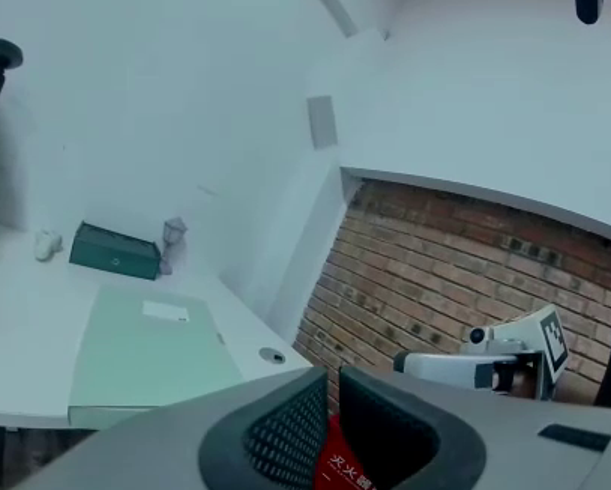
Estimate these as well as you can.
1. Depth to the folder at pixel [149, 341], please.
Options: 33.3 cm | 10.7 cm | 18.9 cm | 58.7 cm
33.3 cm
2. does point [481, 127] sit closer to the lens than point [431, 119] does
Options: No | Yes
Yes
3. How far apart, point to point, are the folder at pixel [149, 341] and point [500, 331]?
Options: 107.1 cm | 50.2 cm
50.2 cm
